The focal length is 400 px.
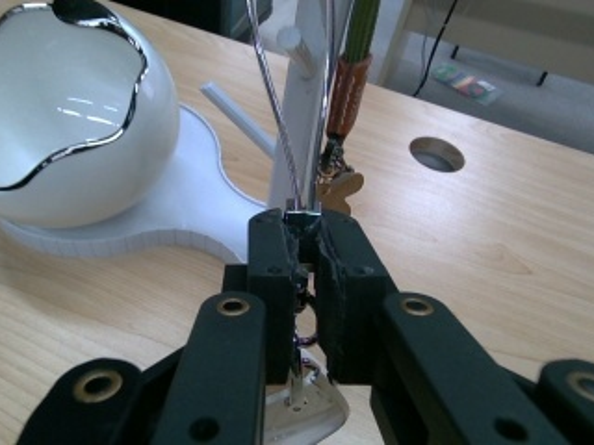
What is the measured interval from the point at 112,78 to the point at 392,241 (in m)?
0.21

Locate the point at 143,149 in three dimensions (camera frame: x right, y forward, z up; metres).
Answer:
(-0.079, 0.204, 0.038)

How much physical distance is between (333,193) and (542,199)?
0.743 feet

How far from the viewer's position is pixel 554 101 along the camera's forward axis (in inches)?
74.70

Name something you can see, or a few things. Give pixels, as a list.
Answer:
- necklace chain [275,112]

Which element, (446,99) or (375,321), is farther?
(446,99)

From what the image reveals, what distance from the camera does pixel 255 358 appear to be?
0.194 ft

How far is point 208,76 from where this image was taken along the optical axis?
0.40m

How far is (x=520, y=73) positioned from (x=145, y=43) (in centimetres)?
225.4

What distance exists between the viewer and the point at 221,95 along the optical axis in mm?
191

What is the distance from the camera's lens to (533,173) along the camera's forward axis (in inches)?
14.69

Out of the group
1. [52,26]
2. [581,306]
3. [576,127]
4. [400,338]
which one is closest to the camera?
[400,338]

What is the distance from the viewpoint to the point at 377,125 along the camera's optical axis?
1.268 ft

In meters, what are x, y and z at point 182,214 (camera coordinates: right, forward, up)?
(-0.075, 0.259, 0.005)

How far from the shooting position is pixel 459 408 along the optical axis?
52 mm

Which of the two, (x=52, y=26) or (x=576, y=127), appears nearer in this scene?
(x=52, y=26)

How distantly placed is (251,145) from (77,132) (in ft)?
0.44

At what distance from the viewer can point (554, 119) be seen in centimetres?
179.3
